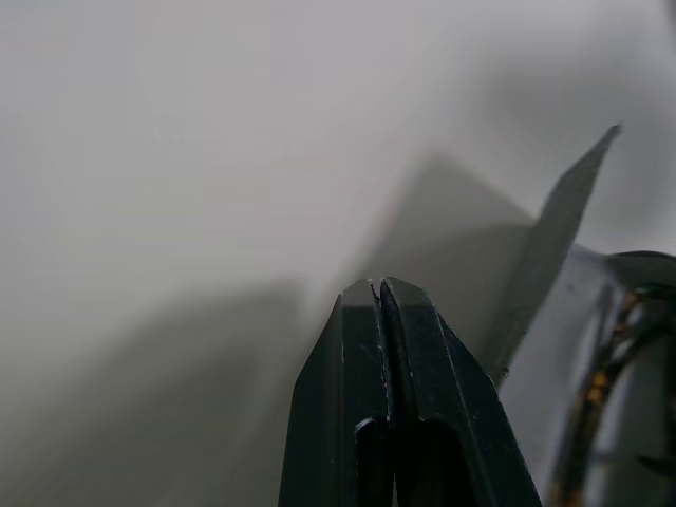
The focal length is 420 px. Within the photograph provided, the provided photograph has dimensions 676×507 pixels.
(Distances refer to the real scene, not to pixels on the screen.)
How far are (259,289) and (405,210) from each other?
0.190ft

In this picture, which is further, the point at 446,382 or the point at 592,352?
the point at 592,352

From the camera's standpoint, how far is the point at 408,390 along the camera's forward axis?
0.062m

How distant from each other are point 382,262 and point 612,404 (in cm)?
8.2

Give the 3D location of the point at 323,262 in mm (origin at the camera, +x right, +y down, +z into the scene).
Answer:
(-4, 2, 125)

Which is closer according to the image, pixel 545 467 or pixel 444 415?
pixel 444 415

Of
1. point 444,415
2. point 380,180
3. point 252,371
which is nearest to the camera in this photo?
point 444,415

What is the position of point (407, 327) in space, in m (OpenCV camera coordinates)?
(0.012, 0.012, 0.071)

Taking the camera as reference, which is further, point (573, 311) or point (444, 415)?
point (573, 311)

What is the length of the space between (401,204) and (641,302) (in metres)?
0.087

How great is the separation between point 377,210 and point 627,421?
99 millimetres

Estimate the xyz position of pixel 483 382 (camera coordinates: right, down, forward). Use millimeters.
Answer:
(23, 20, 65)

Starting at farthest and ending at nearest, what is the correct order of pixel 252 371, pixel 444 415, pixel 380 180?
pixel 380 180
pixel 252 371
pixel 444 415

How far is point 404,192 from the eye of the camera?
145 mm

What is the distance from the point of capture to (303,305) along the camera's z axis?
0.385 feet

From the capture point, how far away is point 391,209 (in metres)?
0.141

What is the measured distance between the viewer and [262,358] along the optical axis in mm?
108

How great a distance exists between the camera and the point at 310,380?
6.6 cm

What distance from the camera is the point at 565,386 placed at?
129mm

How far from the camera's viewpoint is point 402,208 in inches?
5.61

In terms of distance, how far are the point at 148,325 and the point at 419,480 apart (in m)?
0.073

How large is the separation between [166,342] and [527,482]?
8.3 centimetres

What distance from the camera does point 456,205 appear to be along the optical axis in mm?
151
